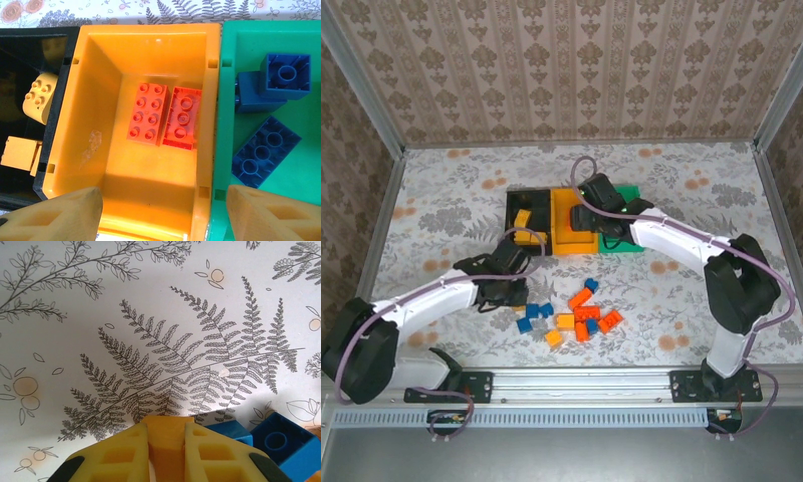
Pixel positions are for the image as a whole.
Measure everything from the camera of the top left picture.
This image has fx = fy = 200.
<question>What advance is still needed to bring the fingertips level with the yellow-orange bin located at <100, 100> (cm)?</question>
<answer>About 11.5 cm along the axis.</answer>
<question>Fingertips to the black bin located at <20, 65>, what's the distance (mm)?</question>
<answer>My estimate: 246 mm.</answer>
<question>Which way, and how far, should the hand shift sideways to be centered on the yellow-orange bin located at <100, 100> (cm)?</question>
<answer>Probably 6.1 cm left.</answer>
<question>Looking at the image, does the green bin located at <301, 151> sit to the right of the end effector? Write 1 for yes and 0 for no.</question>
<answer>1</answer>
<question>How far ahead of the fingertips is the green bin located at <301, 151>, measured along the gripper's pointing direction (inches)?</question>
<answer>Around 3.3 in to go.</answer>
